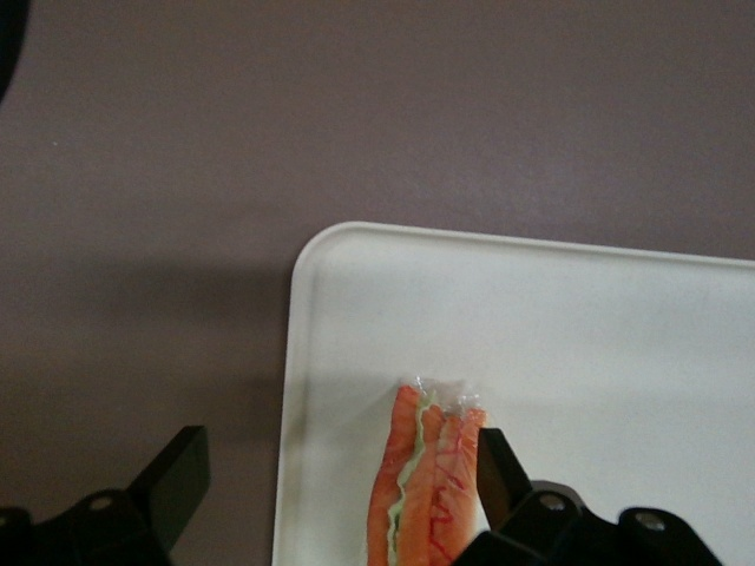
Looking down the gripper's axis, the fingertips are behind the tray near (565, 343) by 9.8 centimeters.
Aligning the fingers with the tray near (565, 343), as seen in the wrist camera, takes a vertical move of 0.5 centimeters up.
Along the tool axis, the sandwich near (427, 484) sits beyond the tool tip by 3.4 centimeters.
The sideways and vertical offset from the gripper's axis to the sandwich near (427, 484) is 3.3 centimeters right and 4.1 centimeters down.
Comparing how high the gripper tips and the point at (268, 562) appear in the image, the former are higher.
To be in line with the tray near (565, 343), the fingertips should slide 11.8 centimeters right.
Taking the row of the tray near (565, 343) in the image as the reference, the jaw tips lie below it.
